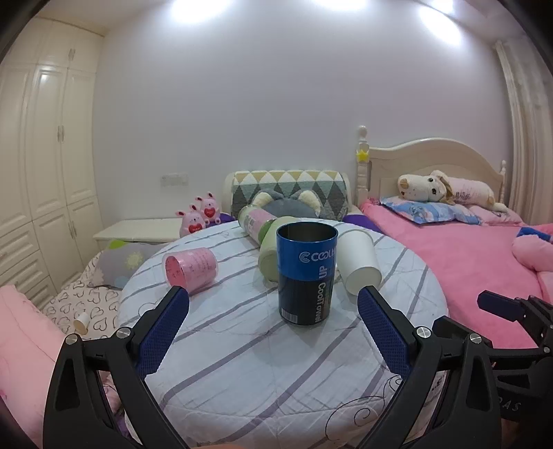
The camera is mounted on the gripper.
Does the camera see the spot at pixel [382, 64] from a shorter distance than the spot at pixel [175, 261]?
No

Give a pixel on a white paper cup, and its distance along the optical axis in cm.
[359, 263], 25 cm

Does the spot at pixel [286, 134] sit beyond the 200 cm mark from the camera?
No

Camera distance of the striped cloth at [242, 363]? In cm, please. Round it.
About 17 cm

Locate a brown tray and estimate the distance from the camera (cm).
Brown tray not visible

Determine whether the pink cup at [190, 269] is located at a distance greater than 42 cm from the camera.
No

